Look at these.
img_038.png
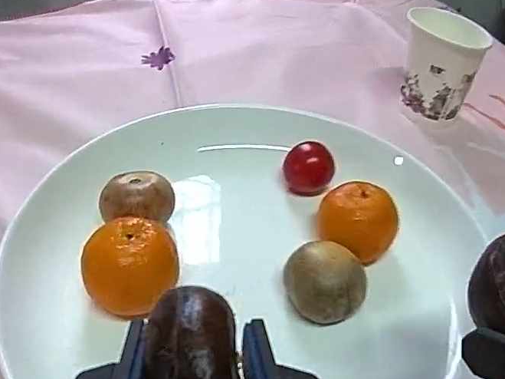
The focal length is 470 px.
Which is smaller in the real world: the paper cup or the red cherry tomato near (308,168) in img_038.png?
the red cherry tomato

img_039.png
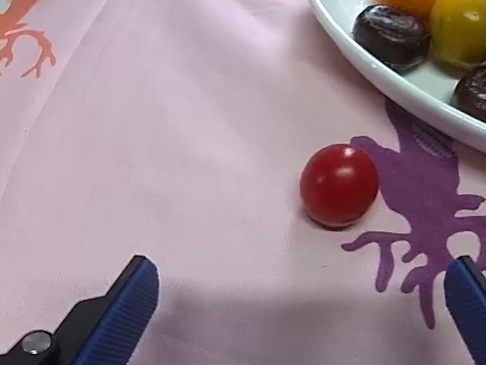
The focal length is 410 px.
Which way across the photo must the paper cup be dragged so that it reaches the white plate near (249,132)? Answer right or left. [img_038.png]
left

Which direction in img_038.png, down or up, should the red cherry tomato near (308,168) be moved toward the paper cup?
up

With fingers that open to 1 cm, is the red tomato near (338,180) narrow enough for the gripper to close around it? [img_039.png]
no

